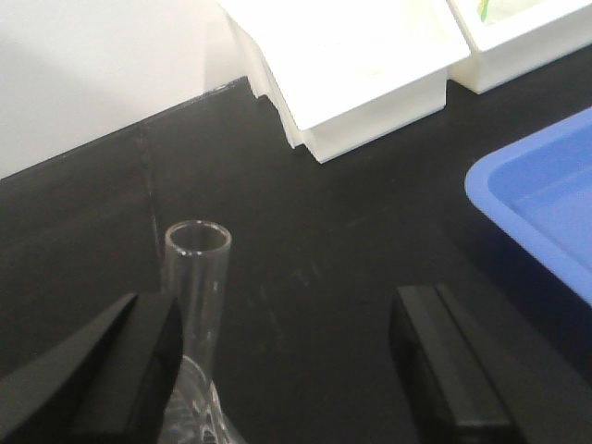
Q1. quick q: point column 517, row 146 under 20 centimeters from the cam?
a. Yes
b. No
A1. b

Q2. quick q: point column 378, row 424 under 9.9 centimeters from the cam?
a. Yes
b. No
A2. b

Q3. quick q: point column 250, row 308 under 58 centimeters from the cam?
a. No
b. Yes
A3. b

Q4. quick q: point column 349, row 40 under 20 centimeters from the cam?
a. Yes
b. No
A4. b

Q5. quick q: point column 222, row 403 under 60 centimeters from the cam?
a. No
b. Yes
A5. b

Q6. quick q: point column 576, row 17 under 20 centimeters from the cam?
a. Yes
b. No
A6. b

